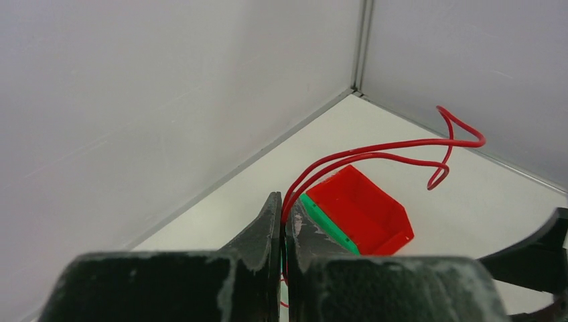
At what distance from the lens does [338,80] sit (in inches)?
34.62

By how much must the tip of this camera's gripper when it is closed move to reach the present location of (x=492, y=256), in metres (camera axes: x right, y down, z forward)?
(0.234, 0.089, 0.176)

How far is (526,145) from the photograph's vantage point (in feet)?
2.25

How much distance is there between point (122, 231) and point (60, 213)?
0.422ft

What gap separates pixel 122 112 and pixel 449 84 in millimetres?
743

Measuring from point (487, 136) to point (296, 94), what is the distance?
507 millimetres

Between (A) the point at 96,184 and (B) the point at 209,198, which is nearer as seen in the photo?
(A) the point at 96,184

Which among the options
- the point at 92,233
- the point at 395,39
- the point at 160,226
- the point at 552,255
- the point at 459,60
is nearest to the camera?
the point at 552,255

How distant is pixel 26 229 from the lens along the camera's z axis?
1.461ft

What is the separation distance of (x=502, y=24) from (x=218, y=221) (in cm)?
72.3

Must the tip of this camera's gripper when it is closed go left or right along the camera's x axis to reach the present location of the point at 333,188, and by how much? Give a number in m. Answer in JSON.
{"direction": "right", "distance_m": 0.094}

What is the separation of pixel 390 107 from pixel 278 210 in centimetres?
87.2

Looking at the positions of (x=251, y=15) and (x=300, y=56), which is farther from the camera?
(x=300, y=56)

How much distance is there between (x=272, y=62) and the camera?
25.44 inches

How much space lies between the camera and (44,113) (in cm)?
38.9

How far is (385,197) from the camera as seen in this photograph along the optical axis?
0.54 m

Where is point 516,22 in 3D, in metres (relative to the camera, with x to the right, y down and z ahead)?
(0.456, -0.279, 0.574)

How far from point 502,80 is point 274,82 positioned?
51.7 cm

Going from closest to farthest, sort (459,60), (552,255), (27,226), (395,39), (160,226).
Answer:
(552,255) → (27,226) → (160,226) → (459,60) → (395,39)

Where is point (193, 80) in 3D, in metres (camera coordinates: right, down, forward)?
(-0.173, -0.148, 0.528)

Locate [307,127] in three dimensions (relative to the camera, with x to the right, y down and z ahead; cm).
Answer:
(5.1, -9.7, 81.1)

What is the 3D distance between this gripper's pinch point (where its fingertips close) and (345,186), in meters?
0.48

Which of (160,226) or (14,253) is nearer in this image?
(14,253)

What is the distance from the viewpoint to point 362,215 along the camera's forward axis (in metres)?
0.61

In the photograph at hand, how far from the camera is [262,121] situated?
0.72 m

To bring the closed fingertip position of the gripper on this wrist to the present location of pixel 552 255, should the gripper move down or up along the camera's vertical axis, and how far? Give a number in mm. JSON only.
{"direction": "down", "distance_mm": 75}

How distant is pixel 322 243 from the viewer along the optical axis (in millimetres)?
83
